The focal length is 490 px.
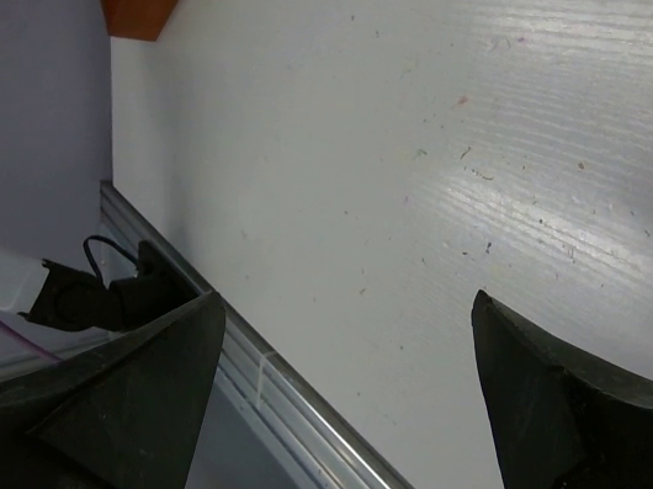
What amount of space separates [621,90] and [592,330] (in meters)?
0.105

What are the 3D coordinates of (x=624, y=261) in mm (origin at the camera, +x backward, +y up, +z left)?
(-197, -7, -127)

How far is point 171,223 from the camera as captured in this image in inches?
23.51

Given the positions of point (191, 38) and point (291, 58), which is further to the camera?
point (191, 38)

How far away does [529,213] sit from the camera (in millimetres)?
229

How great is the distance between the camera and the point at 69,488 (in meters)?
0.075

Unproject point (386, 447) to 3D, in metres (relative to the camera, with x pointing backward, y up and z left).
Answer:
(-0.337, -0.143, -0.042)

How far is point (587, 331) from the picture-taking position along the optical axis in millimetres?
213

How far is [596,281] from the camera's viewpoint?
20.7 cm

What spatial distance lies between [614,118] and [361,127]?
0.158 m

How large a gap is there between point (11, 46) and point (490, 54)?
663mm

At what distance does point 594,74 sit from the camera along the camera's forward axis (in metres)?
0.197

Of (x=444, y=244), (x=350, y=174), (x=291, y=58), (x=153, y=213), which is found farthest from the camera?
(x=153, y=213)

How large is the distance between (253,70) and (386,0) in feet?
0.516

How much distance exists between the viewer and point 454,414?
11.16 inches

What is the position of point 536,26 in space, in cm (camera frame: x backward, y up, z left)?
(-21.4, 10.0, -9.6)

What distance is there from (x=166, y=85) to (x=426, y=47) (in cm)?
37.8

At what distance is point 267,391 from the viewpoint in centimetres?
45.5

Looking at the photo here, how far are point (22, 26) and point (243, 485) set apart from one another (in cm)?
63.4

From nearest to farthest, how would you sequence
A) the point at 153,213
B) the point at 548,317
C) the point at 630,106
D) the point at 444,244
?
the point at 630,106 < the point at 548,317 < the point at 444,244 < the point at 153,213

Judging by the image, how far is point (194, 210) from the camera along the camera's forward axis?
0.541m

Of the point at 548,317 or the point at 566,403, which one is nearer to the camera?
the point at 566,403
